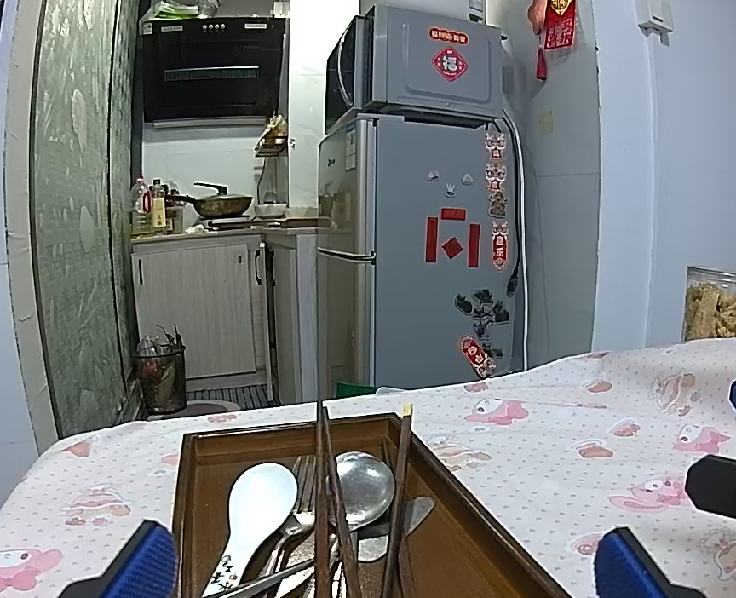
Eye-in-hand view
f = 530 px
viewer distance to the metal spoon at <365, 490>: 12 inches
dist the metal spoon at <365, 490> to the white spoon at <250, 524>: 3 inches
farther of the spot at pixel <502, 434> and the white spoon at <250, 524>: The spot at pixel <502, 434>
